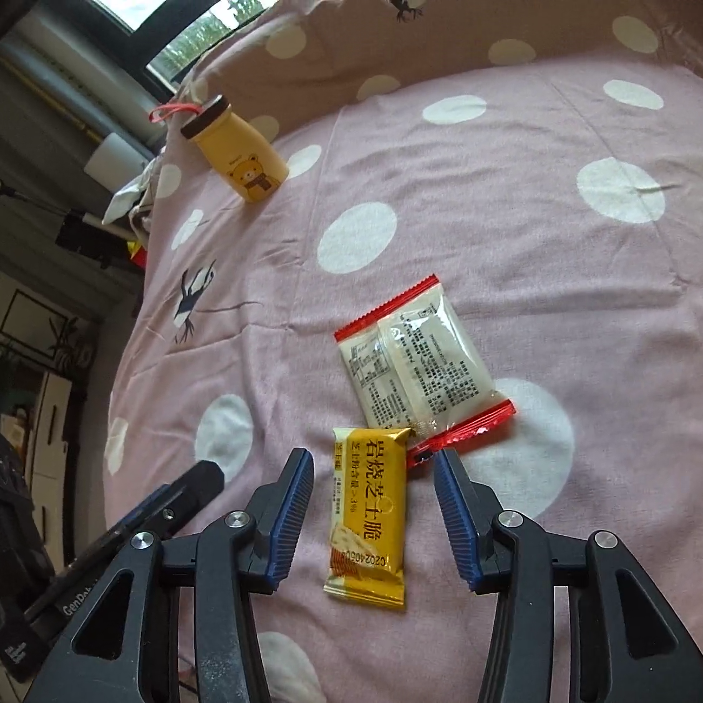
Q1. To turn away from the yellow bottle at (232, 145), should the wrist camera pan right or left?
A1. right

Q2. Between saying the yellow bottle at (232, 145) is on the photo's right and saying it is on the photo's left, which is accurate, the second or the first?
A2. the second

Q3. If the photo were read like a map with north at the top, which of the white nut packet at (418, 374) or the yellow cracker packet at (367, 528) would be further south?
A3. the yellow cracker packet

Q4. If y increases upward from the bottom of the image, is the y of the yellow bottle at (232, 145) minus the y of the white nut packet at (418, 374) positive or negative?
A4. positive

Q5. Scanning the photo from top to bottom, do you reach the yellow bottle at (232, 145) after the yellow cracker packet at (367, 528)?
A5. no

